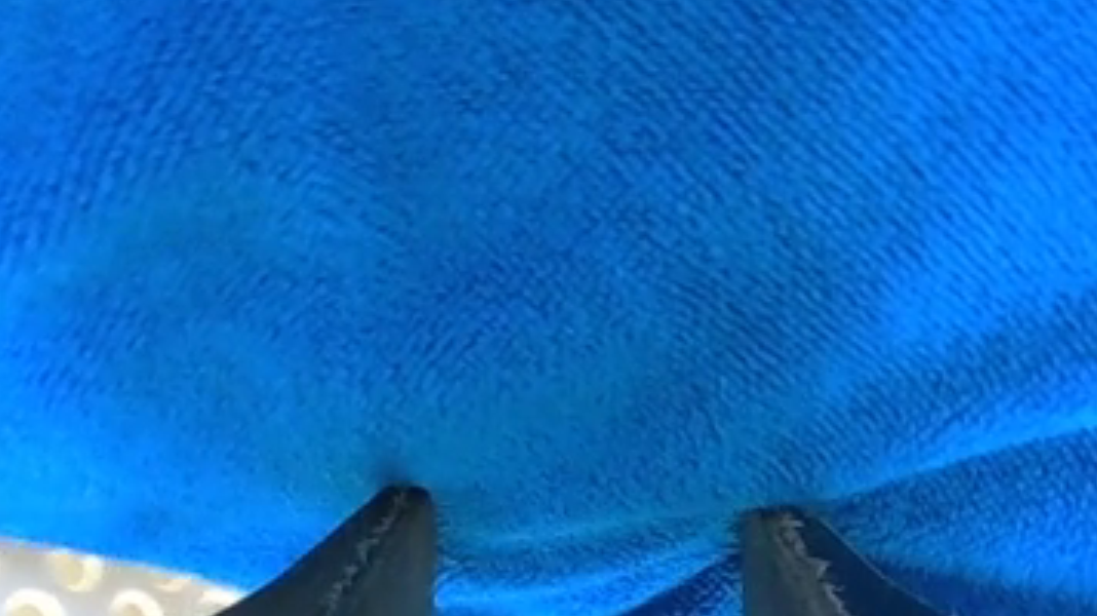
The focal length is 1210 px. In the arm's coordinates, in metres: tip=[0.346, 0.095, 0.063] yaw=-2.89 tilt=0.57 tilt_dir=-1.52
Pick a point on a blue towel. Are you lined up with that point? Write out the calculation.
Blue towel: pixel (611, 81)
Where the gripper would land: (584, 514)
Offset right in the image ≈ 0.001 m
Offset up in the image ≈ 0.055 m
Image right, in the arm's axes = (cos(yaw), sin(yaw)) = (cos(-2.89), sin(-2.89)) = (-0.969, -0.249)
Image up, in the arm's axes = (-sin(yaw), cos(yaw)) = (0.249, -0.969)
Move = offset right * image right + offset up * image up = 0.001 * (-0.969, -0.249) + 0.055 * (0.249, -0.969) = (0.013, -0.054) m
Target = tip + move = (0.346, 0.095) + (0.013, -0.054) = (0.359, 0.041) m
Length of the move = sqrt(0.013^2 + (-0.054)^2) = 0.056 m
Lined up (within 0.02 m)? 0.056 >= 0.02, so no
